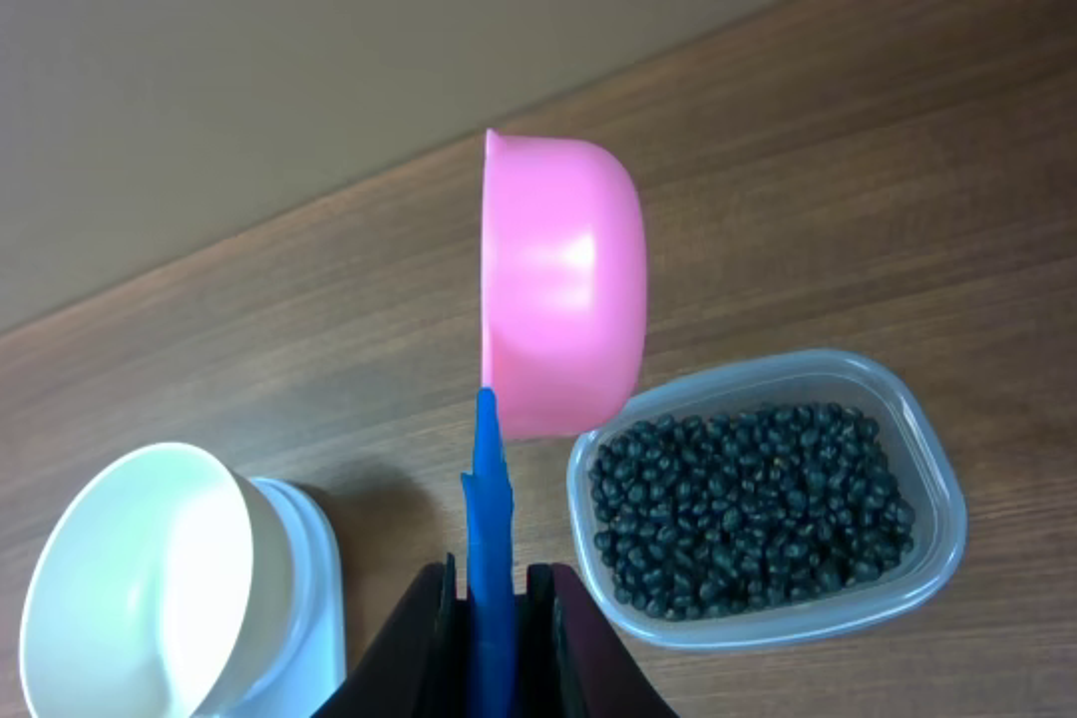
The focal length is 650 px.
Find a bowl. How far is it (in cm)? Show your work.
Position in the image: (818, 375)
Endpoints: (575, 543), (948, 465)
Size in pixels = sqrt((948 - 575)**2 + (543 - 465)**2) = 381 px
Real size ~ 15.9 cm
Distance from the camera = focal length * real size / size in pixels = 650 * 15.9 / 381 = 27.1 cm
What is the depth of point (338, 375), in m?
0.494
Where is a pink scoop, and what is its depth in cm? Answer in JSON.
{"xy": [567, 330], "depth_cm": 14.0}
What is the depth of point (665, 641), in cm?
27.9
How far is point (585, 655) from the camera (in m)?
0.066
